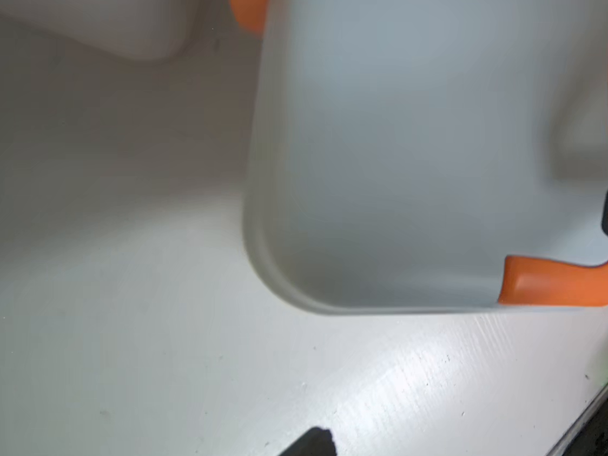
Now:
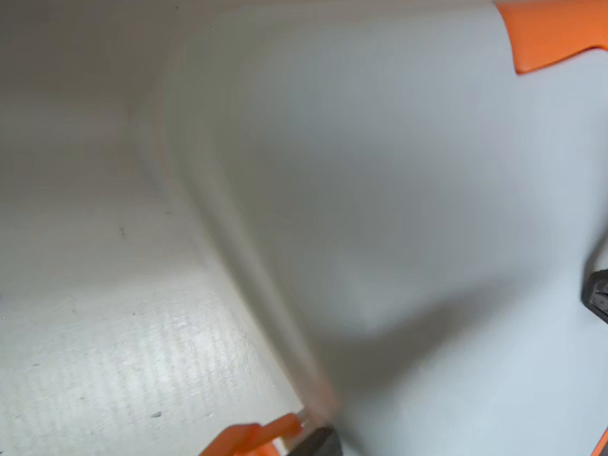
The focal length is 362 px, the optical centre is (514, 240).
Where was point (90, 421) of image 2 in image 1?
out of view
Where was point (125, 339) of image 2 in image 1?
out of view
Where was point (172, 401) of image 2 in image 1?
out of view
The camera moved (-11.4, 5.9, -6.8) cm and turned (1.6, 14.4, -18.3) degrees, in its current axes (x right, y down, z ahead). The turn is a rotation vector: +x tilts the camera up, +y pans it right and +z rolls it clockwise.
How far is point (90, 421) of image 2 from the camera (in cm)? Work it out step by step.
In image 1: out of view, so can't triangulate
Depth by eye ≈ 15.5 cm
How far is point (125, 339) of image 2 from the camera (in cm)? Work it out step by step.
In image 1: out of view, so can't triangulate
Depth by eye ≈ 15.9 cm
